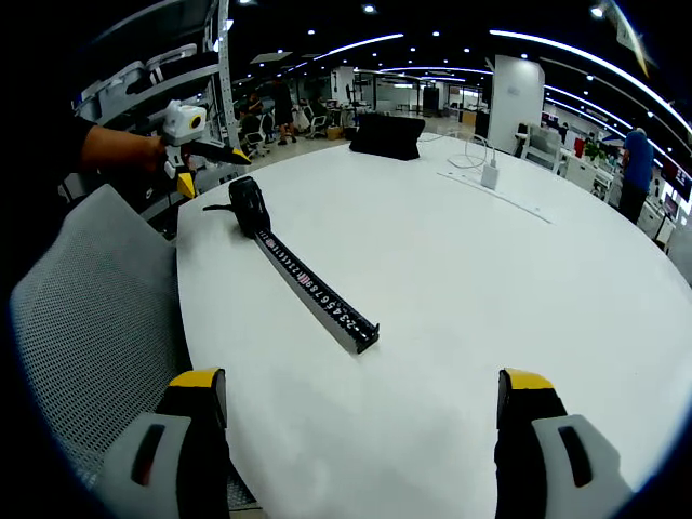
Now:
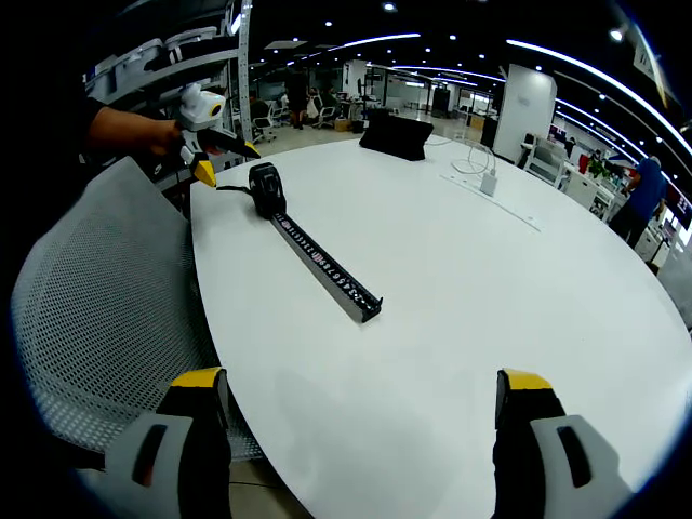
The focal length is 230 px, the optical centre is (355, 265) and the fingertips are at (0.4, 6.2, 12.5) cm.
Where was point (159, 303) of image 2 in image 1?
[144, 333]
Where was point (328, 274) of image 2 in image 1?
[315, 297]
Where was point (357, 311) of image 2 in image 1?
[351, 342]
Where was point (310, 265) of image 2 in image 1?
[296, 288]
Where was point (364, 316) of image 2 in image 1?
[359, 347]
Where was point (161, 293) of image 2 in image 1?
[146, 324]
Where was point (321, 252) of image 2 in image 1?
[307, 272]
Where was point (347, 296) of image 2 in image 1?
[338, 324]
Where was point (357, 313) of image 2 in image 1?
[351, 343]
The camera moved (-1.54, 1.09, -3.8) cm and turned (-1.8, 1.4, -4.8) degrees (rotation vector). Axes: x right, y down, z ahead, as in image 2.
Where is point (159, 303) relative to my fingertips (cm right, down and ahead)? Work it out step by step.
Match in image 1: (144, 333)
Lens distortion: too large to triangulate
Depth by eye ≈ 18.9 cm
Right of the camera ≈ -22.3 cm
Down from the camera ≈ 4.3 cm
From the fingertips = (right, down, depth) - fingertips = (-22.3, 4.3, 18.9) - (0.4, 6.2, 12.5) = (-22.7, -1.9, 6.4) cm
Between the fingers? no
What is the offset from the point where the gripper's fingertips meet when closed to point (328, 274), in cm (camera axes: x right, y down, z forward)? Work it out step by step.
Match in image 1: (315, 297)
Lens distortion: small
Corrected for the turn = (315, 297) rotated by (1.8, -1.4, 4.8) degrees = (307, 286)
Disparity in x = 307 - 328 = -21 px
Pixels from centre = 307 - 355 = -48 px
Depth = (focal length × move right - pixels from centre × move ahead) / disparity = (230 × (-1.54) - (-48) × (-3.8)) / (-21) = (-354.2 - 182.4) / (-21) = -536.6 / (-21) = 25.6 cm
Right of the camera = (x - centre x) × depth / focal length = (328 - 355) × 25.6 / 230 = -3.0 cm
Down from the camera = (y - centre y) × depth / focal length = (274 - 265) × 25.6 / 230 = 1.0 cm
From the fingertips = (right, down, depth) - fingertips = (-3.0, 1.0, 25.6) - (0.4, 6.2, 12.5) = (-3.4, -5.2, 13.1) cm
Between the fingers? no
